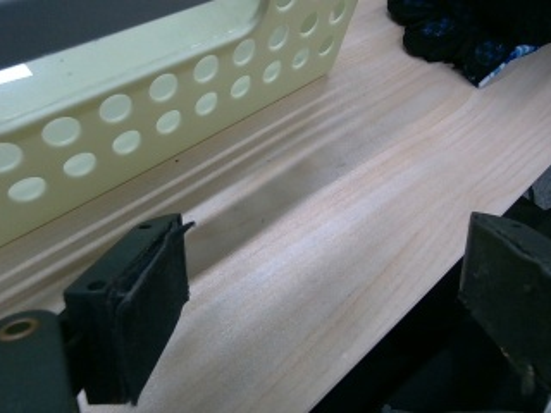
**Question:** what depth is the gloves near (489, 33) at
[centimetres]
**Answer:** 19.4

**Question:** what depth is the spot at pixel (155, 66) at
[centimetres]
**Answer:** 10.5

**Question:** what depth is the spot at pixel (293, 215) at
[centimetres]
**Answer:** 13.8

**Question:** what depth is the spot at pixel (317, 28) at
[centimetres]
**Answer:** 13.9

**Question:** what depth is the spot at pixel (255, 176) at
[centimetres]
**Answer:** 14.4

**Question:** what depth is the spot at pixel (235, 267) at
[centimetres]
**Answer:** 12.6

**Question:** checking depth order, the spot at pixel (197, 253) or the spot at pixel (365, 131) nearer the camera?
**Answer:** spot at pixel (197, 253)

